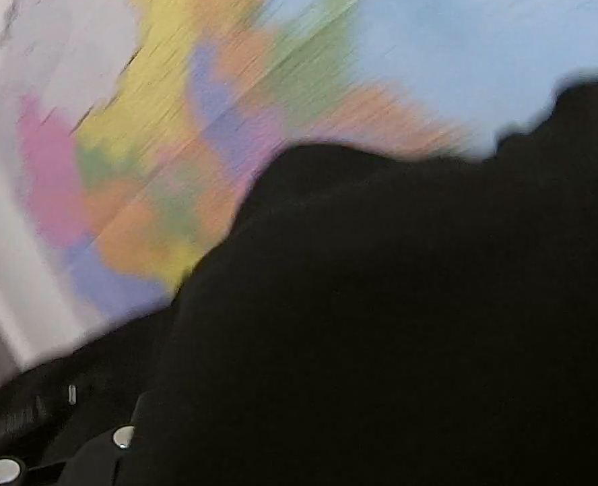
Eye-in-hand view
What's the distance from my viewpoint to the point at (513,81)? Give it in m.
0.171
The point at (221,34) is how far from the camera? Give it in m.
0.250
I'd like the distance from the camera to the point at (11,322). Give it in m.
1.008
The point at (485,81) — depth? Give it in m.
0.179
